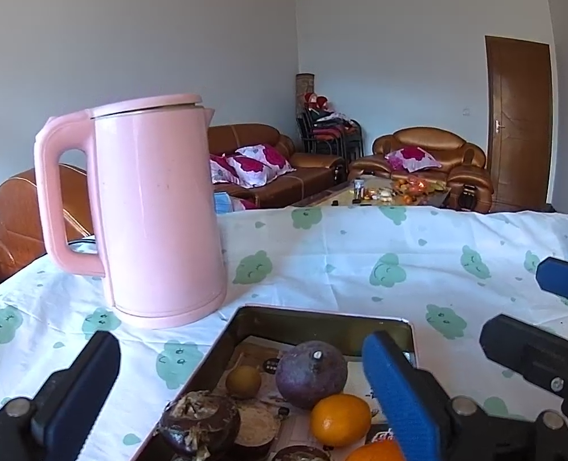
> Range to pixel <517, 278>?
0.420 meters
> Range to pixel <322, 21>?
4.224 meters
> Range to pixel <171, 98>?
0.287 meters
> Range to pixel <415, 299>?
0.383 meters
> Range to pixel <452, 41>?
3.501 meters
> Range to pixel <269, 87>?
4.078 meters
